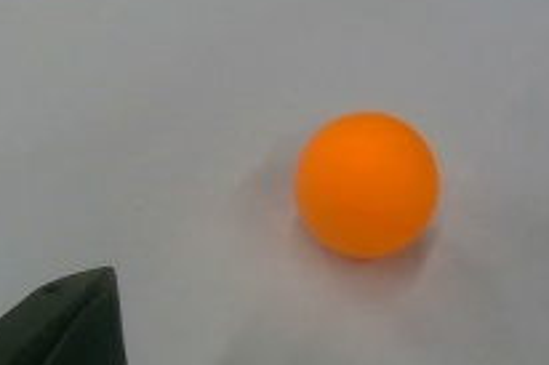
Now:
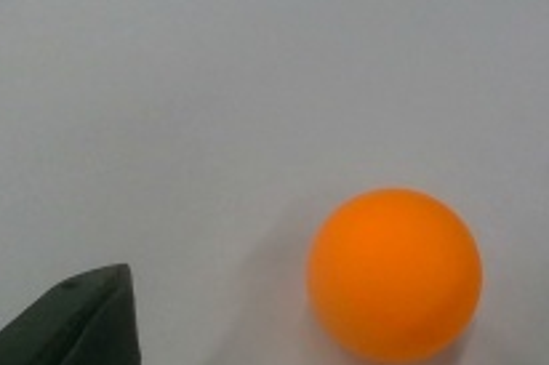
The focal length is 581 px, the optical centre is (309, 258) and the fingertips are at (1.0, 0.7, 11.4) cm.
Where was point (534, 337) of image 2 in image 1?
[491, 245]
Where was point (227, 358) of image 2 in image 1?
[223, 276]
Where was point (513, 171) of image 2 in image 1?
[475, 115]
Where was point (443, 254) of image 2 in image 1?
[406, 160]
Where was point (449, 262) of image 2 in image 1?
[410, 166]
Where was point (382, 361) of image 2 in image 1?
[361, 257]
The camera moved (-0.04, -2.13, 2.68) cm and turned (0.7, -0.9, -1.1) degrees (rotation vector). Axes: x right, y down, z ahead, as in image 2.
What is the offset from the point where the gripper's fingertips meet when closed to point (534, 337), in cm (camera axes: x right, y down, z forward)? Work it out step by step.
In image 1: (491, 245)
Lens distortion: small
With the camera's turn undone = (491, 245) rotated by (-0.7, 0.9, 1.1) degrees = (501, 256)
Disparity in y = 256 - 337 = -81 px
Pixels from centre = 256 - 258 = -2 px
Depth = (focal length * move down - pixels from centre * move ahead) / disparity = (581 * (-2.13) - (-2) * 2.68) / (-81) = (-1237.53 - (-5.36)) / (-81) = -1232.17 / (-81) = 15.2 cm
Right of the camera = (x - centre x) * depth / focal length = (534 - 309) * 15.2 / 581 = 5.9 cm
Down from the camera = (y - centre y) * depth / focal length = (337 - 258) * 15.2 / 581 = 2.1 cm
Offset = (right, down, depth) - fingertips = (5.9, 2.1, 15.2) - (1.0, 0.7, 11.4) = (4.9, 1.4, 3.8) cm
If I closed now, would that point be between the fingertips? no
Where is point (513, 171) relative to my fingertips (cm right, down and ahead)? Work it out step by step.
In image 1: (475, 115)
Lens distortion: small
With the camera's turn undone = (475, 115) rotated by (-0.7, 0.9, 1.1) degrees = (487, 125)
Disparity in y = 125 - 171 = -46 px
Pixels from centre = 125 - 258 = -133 px
Depth = (focal length * move down - pixels from centre * move ahead) / disparity = (581 * (-2.13) - (-133) * 2.68) / (-46) = (-1237.53 - (-356.44)) / (-46) = -881.09 / (-46) = 19.2 cm
Right of the camera = (x - centre x) * depth / focal length = (513 - 309) * 19.2 / 581 = 6.7 cm
Down from the camera = (y - centre y) * depth / focal length = (171 - 258) * 19.2 / 581 = -2.9 cm
Offset = (right, down, depth) - fingertips = (6.7, -2.9, 19.2) - (1.0, 0.7, 11.4) = (5.7, -3.6, 7.8) cm
If I closed now, would that point be between the fingertips? no
